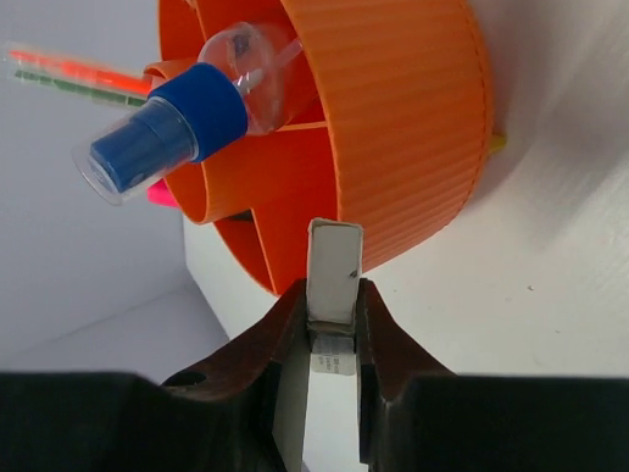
the point at (398, 294) camera distance: 309 mm.
the point at (63, 192) camera distance: 541 mm.
the point at (101, 126) camera distance: 508 mm.
the point at (83, 364) camera distance: 732 mm.
the point at (422, 267) camera distance: 277 mm.
the point at (493, 260) camera distance: 228 mm.
the point at (398, 294) → the point at (422, 267) length: 38 mm.
